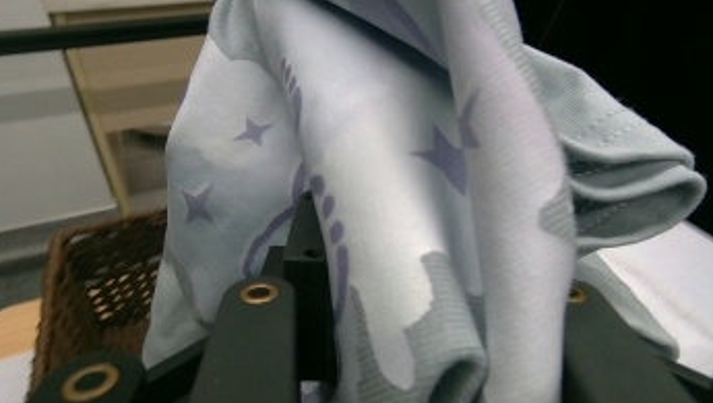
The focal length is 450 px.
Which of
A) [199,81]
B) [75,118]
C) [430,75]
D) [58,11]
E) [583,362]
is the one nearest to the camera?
[583,362]

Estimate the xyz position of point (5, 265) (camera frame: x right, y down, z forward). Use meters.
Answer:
(-1.079, 0.197, 1.332)

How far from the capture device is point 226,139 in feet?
0.45

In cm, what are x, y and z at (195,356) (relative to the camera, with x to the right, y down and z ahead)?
(-2.7, 2.6, 7.4)

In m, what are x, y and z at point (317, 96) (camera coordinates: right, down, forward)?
(-0.008, -0.021, 0.091)

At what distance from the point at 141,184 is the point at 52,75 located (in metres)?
0.41

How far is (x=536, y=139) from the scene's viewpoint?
0.07 meters

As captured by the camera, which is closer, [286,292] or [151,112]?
[286,292]

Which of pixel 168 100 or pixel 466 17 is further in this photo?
pixel 168 100

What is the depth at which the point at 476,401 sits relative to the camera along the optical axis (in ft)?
0.22

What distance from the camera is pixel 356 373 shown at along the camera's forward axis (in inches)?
2.79

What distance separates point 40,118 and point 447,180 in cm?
142.8

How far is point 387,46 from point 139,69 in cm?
136.8

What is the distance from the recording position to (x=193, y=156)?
137mm

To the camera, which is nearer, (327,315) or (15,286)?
(327,315)

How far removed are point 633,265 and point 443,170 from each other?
53.6 centimetres

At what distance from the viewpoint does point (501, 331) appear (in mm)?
66

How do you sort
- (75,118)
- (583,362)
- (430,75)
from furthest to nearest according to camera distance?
(75,118) > (430,75) > (583,362)

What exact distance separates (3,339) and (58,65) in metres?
0.99

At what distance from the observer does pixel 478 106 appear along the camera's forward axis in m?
0.07

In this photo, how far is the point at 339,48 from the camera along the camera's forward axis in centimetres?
9.7

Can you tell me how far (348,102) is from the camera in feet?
0.29
